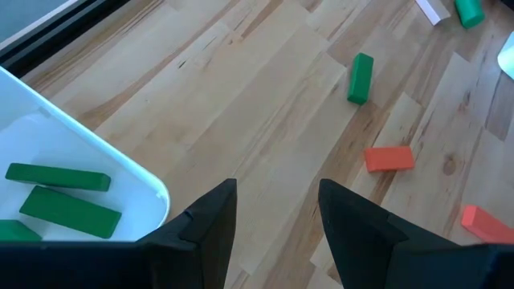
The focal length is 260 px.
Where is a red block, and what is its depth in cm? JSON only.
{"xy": [386, 159], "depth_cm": 32.7}
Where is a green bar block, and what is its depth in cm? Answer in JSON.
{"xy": [363, 61], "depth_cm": 36.9}
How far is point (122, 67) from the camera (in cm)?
30.1
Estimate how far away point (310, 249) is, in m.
0.286
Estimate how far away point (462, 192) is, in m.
0.354
